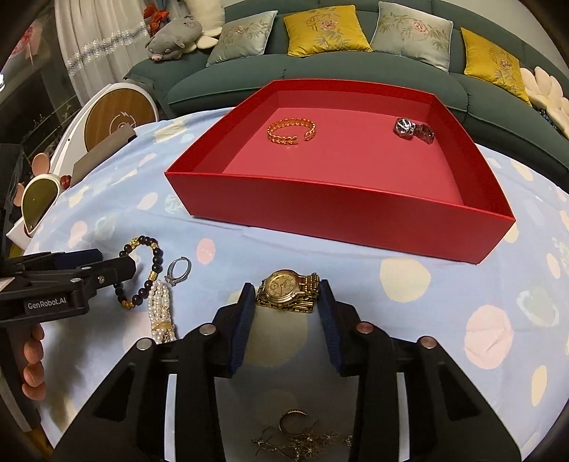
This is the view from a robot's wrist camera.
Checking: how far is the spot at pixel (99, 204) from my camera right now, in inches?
9.1
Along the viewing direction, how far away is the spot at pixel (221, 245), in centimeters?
15.5
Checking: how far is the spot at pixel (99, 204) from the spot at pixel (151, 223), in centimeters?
14.8
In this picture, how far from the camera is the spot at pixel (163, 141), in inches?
12.3
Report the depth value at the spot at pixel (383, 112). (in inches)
10.2
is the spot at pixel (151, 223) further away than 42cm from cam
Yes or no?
No.
